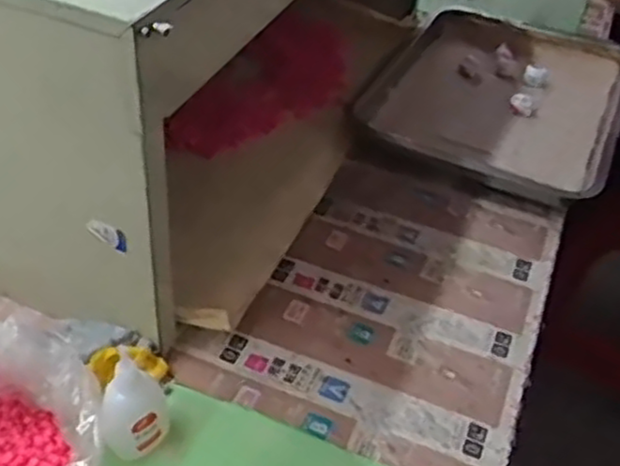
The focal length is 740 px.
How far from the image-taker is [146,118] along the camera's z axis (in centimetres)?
41.7

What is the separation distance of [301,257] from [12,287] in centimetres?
23.8

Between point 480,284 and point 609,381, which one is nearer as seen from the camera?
point 480,284

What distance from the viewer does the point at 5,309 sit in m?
0.60

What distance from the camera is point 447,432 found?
0.52 m

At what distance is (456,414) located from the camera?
533 millimetres

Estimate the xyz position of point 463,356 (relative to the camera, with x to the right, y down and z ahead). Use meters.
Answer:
(0.117, 0.094, 0.568)

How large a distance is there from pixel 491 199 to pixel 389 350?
0.656ft

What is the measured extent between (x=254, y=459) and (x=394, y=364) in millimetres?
130

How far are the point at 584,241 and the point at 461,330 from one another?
822 millimetres

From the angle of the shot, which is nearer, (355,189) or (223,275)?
(223,275)

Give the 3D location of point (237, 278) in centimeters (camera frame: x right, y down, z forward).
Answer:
(-5.9, 3.7, 60.6)

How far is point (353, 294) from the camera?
2.016 feet

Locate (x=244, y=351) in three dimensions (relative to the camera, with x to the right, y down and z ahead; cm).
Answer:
(-5.1, 9.1, 57.0)

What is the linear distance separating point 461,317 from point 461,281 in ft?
0.14

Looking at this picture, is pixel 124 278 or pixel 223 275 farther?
pixel 223 275

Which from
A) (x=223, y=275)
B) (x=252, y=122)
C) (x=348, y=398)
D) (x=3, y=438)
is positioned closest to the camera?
(x=3, y=438)

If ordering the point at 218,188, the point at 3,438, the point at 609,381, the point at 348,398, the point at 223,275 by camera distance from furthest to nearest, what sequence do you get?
1. the point at 609,381
2. the point at 218,188
3. the point at 223,275
4. the point at 348,398
5. the point at 3,438

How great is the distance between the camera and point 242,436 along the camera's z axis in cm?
51.1

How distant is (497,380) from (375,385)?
9.1 centimetres

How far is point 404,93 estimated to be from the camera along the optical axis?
79.1cm

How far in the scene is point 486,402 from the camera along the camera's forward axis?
541mm

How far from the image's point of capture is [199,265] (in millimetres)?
613
